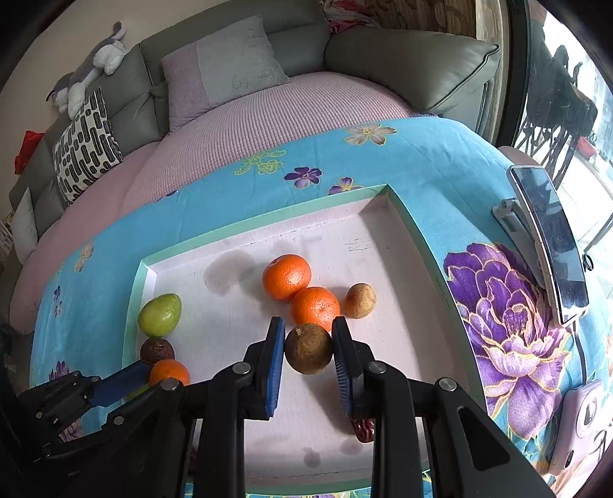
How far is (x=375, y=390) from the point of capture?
71mm

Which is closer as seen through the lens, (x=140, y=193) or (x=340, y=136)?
(x=340, y=136)

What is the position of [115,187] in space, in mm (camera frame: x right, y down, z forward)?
(-583, -232, 517)

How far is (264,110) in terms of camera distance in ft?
1.427

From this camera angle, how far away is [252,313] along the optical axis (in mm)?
196

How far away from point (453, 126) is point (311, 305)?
0.387m

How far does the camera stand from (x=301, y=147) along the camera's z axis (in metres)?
0.320

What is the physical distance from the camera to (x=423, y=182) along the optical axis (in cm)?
23.4

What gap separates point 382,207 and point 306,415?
199 millimetres

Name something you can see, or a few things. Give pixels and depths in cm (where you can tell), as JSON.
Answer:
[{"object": "stand", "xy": [518, 231]}, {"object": "round brown fruit", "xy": [308, 351], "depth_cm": 10.3}, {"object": "tan fruit", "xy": [359, 301], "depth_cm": 16.1}]

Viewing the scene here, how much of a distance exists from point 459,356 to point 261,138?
43.1 cm

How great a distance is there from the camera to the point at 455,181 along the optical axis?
22.5cm

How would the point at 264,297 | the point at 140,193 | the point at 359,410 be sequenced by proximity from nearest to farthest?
the point at 359,410 < the point at 264,297 < the point at 140,193

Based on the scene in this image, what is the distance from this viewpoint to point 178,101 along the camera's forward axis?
1.708 ft

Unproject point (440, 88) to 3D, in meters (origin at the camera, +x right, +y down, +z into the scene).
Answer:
(0.267, -0.346, 0.308)

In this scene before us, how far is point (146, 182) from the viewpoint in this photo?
0.419 meters

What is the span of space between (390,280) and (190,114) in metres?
0.726

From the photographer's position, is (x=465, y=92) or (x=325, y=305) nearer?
(x=325, y=305)
